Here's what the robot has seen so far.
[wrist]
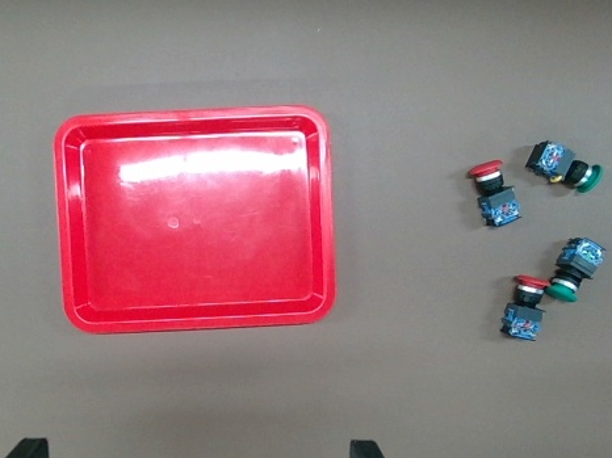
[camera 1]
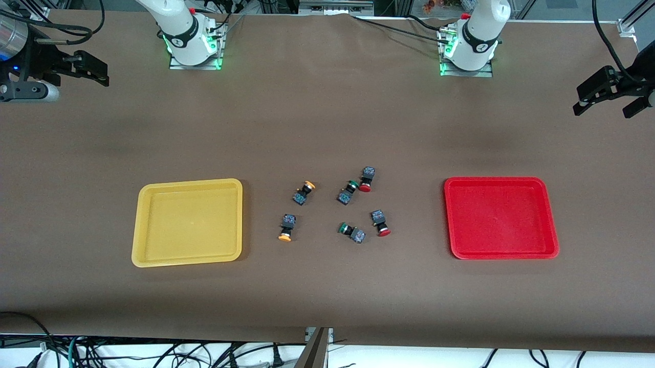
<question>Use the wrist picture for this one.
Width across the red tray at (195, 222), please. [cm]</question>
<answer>I'd say 33.4 centimeters.</answer>
